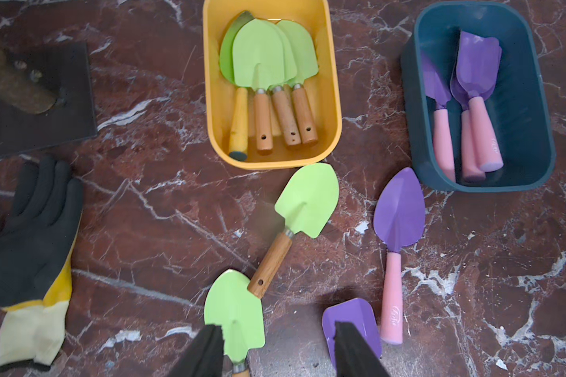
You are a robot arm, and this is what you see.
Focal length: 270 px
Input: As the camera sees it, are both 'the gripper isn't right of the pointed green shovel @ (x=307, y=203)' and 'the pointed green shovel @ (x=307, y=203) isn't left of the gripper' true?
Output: Yes
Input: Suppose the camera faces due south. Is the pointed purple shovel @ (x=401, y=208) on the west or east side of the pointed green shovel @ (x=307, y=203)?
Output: West
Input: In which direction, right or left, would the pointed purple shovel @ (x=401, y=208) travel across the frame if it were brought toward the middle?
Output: Left
